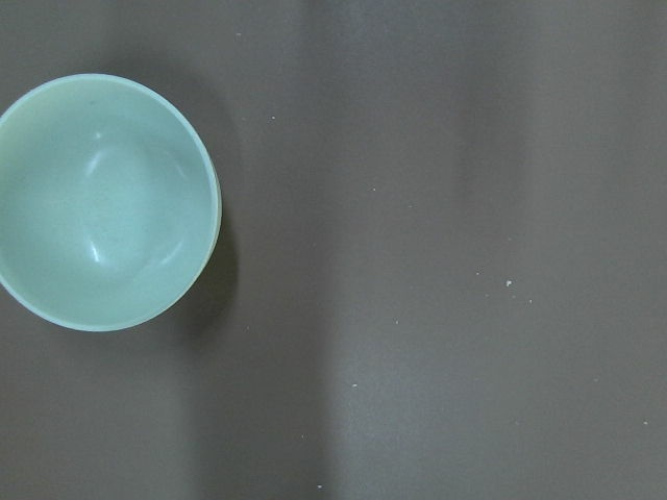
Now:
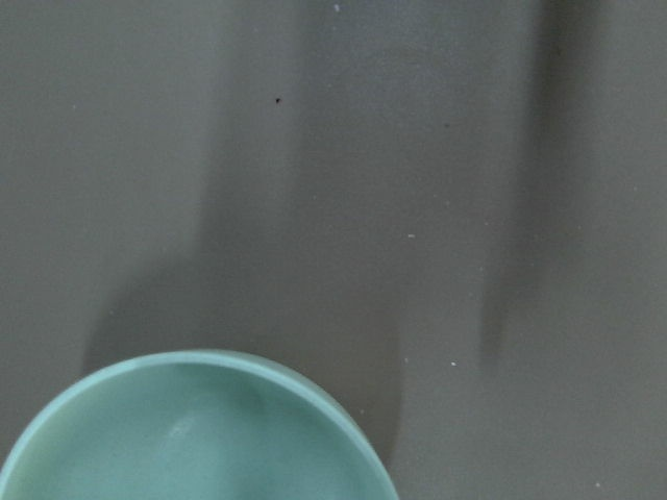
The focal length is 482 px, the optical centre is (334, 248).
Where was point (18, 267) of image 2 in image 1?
out of view
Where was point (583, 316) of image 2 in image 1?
[353, 74]
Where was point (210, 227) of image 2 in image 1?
[108, 40]
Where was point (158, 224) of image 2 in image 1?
[75, 42]
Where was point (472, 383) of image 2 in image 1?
[286, 128]
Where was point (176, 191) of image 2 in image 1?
[84, 18]
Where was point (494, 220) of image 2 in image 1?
[290, 16]
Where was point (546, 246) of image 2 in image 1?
[325, 30]
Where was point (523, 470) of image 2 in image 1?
[325, 183]
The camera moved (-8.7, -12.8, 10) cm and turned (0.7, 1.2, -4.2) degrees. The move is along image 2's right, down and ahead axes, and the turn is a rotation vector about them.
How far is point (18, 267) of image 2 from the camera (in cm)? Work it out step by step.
In image 1: out of view, so can't triangulate
Estimated depth ~ 20.5 cm
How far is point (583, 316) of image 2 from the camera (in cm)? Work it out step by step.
In image 1: (353, 74)
Lens distortion: small
With the camera's turn undone = (353, 74) rotated by (-0.7, -1.2, 4.2) degrees = (355, 82)
Shift in y = 82 - 316 = -234 px
Pixels from centre = 82 - 248 = -166 px
Depth = (focal length * move down - pixels from centre * move ahead) / shift = (482 * (-12.8) - (-166) * 10) / (-234) = (-6169.6 - (-1660)) / (-234) = -4509.6 / (-234) = 19.3 cm
